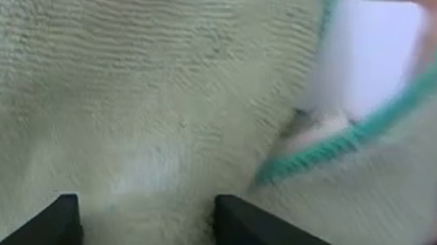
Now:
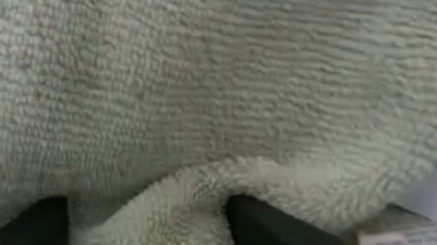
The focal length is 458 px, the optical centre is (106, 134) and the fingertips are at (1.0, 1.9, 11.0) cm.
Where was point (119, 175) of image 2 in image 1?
[78, 97]
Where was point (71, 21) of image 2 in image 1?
out of view
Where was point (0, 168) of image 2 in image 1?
out of view
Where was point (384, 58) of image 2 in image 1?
out of view
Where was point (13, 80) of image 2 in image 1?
out of view
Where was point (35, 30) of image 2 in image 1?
out of view
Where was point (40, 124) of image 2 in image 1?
[9, 55]
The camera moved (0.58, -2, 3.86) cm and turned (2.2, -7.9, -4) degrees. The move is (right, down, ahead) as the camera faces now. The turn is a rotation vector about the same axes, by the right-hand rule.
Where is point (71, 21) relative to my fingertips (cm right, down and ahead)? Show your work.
In image 1: out of view, so can't triangulate
Estimated depth ≈ 9.2 cm
Right of the camera = (x - centre x) * depth / focal length = (71 - 106) * 9.2 / 458 = -0.7 cm
Down from the camera = (y - centre y) * depth / focal length = (21 - 134) * 9.2 / 458 = -2.3 cm
Offset = (right, down, depth) - fingertips = (-0.7, -2.3, 9.2) - (1.0, 1.9, 11.0) = (-1.7, -4.2, -1.8) cm
If I closed now, would that point be between the fingertips? no
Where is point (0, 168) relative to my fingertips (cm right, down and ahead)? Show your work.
In image 1: out of view, so can't triangulate
Estimated depth ≈ 9.6 cm
Right of the camera = (x - centre x) * depth / focal length = (0 - 106) * 9.6 / 458 = -2.2 cm
Down from the camera = (y - centre y) * depth / focal length = (168 - 134) * 9.6 / 458 = 0.7 cm
Offset = (right, down, depth) - fingertips = (-2.2, 0.7, 9.6) - (1.0, 1.9, 11.0) = (-3.2, -1.2, -1.4) cm
If I closed now, would that point be between the fingertips? maybe
